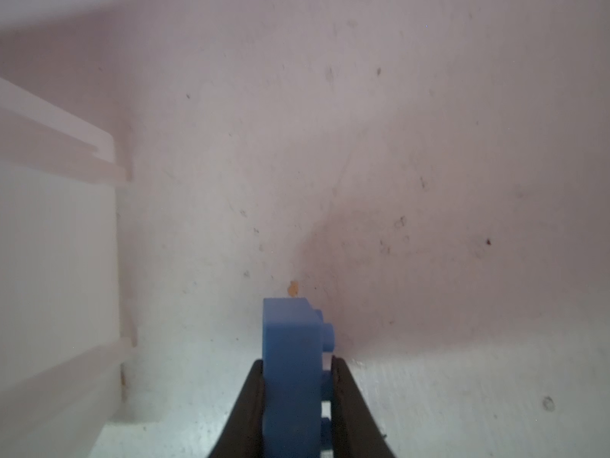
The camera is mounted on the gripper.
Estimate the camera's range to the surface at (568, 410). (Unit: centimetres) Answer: 12.2 cm
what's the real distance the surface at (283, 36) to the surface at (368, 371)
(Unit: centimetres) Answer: 17.3 cm
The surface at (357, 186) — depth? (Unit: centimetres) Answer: 13.4 cm
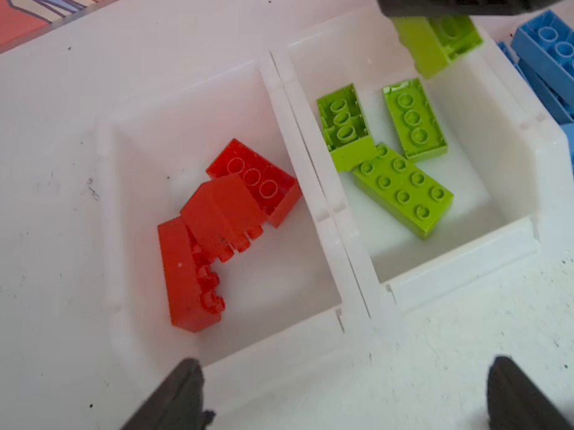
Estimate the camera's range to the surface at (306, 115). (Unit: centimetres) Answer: 25.1 cm
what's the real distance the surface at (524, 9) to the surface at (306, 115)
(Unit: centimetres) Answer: 14.1 cm
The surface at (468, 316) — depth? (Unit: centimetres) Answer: 26.4 cm
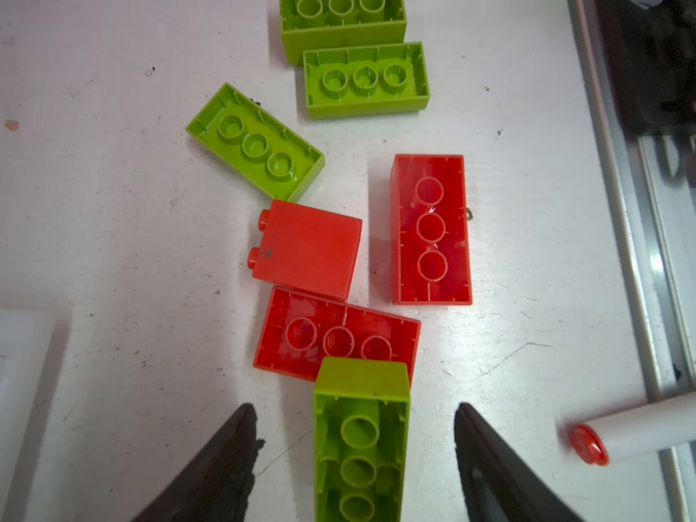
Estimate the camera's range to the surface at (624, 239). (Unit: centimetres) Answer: 14.8 cm
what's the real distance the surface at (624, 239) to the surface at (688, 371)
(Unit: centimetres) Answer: 6.5 cm
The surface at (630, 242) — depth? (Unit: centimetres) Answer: 14.7 cm
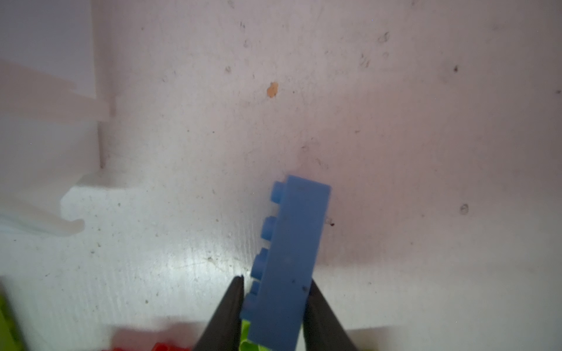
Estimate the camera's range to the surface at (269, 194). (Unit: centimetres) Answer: 11.5 cm
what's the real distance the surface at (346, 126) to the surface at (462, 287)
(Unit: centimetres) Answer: 11.6 cm
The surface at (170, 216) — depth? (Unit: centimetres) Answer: 11.7 cm
